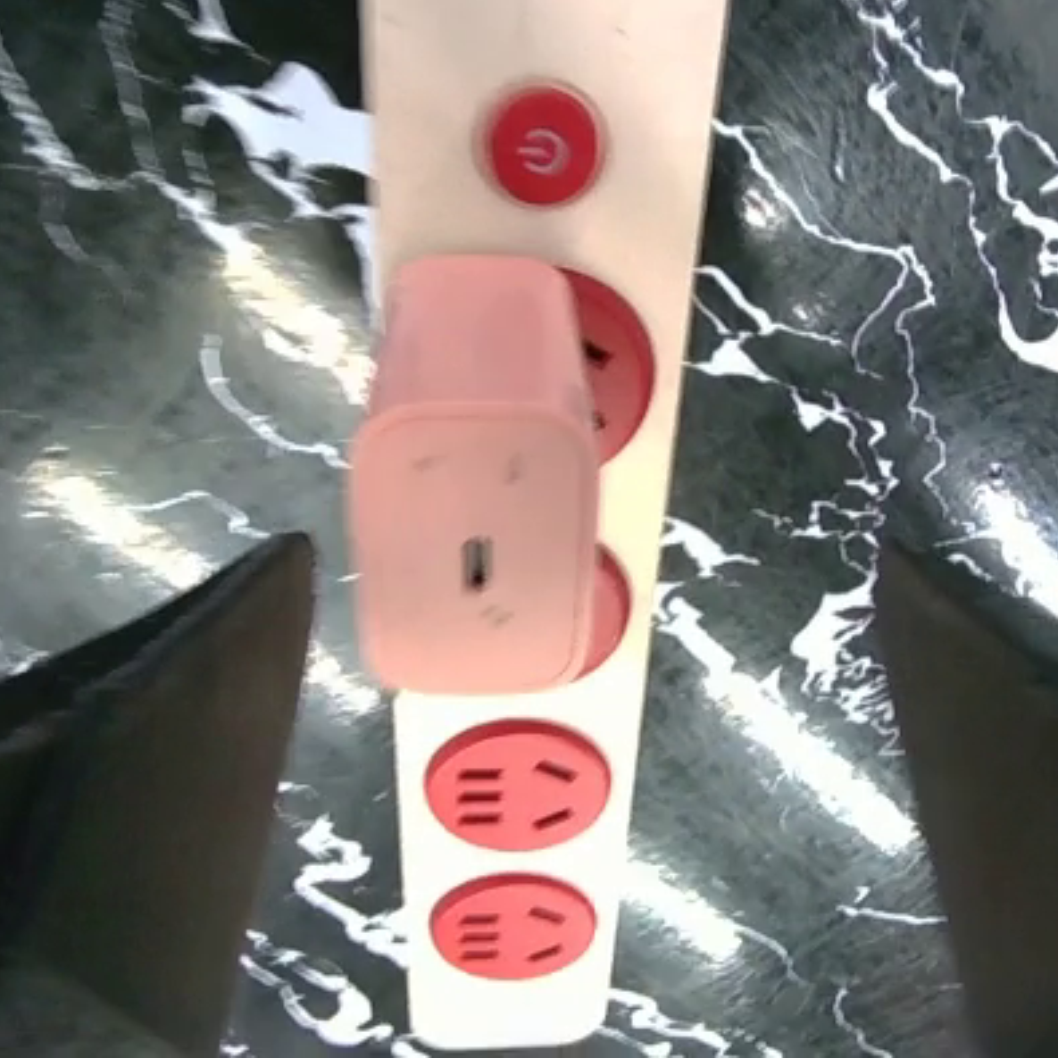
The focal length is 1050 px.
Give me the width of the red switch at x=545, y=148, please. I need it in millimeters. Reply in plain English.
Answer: Side to side, the width of the red switch at x=545, y=148 is about 16 mm.
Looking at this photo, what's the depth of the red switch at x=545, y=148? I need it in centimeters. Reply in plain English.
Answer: The camera is separated from the red switch at x=545, y=148 by 14.1 cm.
